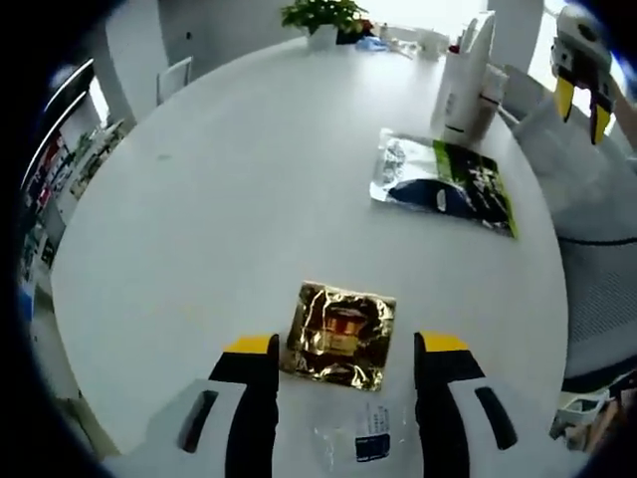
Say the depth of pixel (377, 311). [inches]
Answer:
5.2
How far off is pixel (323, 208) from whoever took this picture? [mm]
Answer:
172
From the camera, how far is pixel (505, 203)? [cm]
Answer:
17.5
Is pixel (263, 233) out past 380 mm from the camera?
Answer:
no
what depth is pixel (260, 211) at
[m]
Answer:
0.172
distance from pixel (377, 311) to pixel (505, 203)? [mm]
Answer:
185
